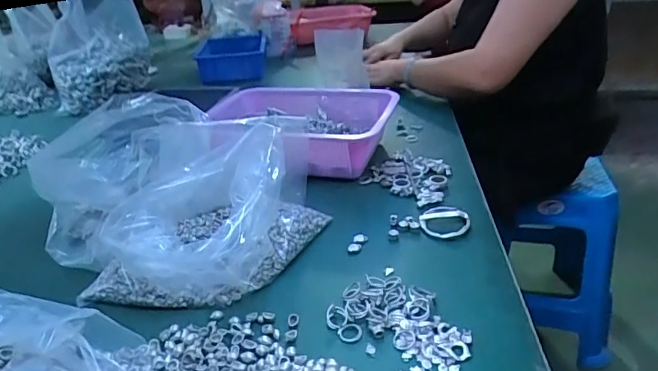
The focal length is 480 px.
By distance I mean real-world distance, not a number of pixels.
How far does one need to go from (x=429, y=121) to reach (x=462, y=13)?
23.4 cm

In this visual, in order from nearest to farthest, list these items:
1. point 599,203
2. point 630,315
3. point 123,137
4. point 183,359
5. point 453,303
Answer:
1. point 183,359
2. point 453,303
3. point 123,137
4. point 599,203
5. point 630,315

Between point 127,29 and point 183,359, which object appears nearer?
point 183,359

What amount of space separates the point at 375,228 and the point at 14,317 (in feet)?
1.222

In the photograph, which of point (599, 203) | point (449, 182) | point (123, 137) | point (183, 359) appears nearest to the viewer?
point (183, 359)

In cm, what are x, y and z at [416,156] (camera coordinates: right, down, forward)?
(13.0, -4.4, 71.6)

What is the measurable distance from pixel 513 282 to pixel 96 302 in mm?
434

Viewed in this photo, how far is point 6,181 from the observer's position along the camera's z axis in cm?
78.8

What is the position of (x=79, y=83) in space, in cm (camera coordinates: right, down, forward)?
(-54.7, -22.4, 105.5)

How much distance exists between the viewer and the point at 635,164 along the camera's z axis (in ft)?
5.919

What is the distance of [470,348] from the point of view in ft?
1.361

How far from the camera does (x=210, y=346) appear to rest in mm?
438

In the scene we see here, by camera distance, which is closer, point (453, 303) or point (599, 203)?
point (453, 303)

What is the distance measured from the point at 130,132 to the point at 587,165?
35.97 inches

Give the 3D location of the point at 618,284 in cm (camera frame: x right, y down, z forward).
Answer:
(89.8, 30.7, 148.8)

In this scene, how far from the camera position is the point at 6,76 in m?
1.214

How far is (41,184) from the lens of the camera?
1.852 ft

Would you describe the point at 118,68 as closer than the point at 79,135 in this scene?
No

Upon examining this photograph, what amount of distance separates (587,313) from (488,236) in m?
0.809

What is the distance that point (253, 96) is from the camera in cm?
83.6

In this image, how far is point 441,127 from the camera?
82.3cm

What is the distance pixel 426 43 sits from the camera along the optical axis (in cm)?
105.5

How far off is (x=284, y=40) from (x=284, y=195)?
2.454 ft
